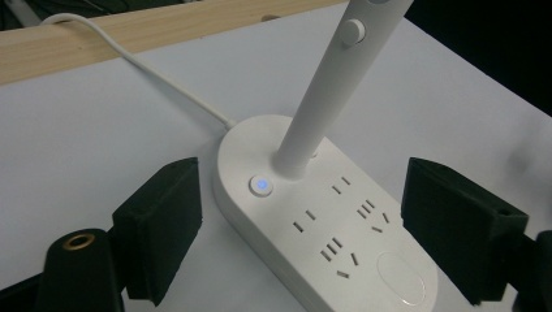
Less than 30 cm from the camera: is that where the blue-lit button at (262,186) is? Format: JSON
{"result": true}
Quick one: depth of the spot at (383,211) in cm? Format: JSON
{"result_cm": 20.7}
Is the spot at (275,56) nearer the camera than the spot at (520,245), or is it the reverse? Format: JSON
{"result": "spot at (520,245)"}
How far away from the viewer does the spot at (302,148) sit in cm? Format: JSON
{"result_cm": 17.4}
Does the spot at (251,44) lie farther from the camera than the spot at (257,17)? Format: JSON
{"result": false}
Distance of the spot at (277,14) from the lens in cm? Format: JSON
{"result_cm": 43.2}
Estimate, in the real 3D scene, the distance from the blue-lit button at (262,186) to the spot at (277,14). Give it in cm. Format: JSON
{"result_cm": 34.2}
